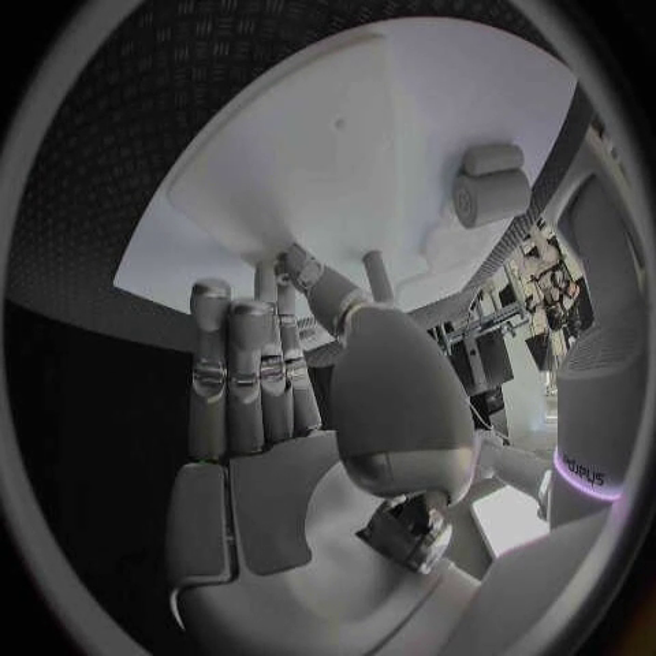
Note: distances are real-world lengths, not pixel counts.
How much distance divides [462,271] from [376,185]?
23.7cm

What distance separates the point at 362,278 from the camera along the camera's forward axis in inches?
7.55

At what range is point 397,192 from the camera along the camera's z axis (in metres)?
0.105

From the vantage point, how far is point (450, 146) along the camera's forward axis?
0.248 feet

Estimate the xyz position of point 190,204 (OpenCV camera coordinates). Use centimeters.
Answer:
(-6.9, -5.1, 7.3)

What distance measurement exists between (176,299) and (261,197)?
4.97 inches

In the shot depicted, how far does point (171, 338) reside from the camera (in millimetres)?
211

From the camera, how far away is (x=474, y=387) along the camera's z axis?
3.285 feet

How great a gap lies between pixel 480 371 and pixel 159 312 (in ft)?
5.029

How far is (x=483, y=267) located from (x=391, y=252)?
0.836 ft

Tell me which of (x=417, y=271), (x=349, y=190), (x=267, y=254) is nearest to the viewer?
(x=349, y=190)

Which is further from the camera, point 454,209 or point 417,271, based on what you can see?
point 417,271

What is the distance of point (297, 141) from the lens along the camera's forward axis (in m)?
0.069

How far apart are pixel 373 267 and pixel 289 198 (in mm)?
77

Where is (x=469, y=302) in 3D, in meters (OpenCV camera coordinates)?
(0.472, -0.063, 0.483)

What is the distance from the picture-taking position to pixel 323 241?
0.130 meters

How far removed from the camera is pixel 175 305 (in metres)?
0.151

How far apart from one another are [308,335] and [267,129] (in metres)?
0.244

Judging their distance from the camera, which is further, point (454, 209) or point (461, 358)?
point (461, 358)

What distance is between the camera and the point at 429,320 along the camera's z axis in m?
0.519

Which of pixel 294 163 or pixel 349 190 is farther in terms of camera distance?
pixel 349 190

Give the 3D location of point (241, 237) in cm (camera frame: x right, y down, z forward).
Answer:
(-5.1, -4.5, 10.4)

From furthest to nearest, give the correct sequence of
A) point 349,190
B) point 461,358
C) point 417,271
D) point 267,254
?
point 461,358
point 417,271
point 267,254
point 349,190
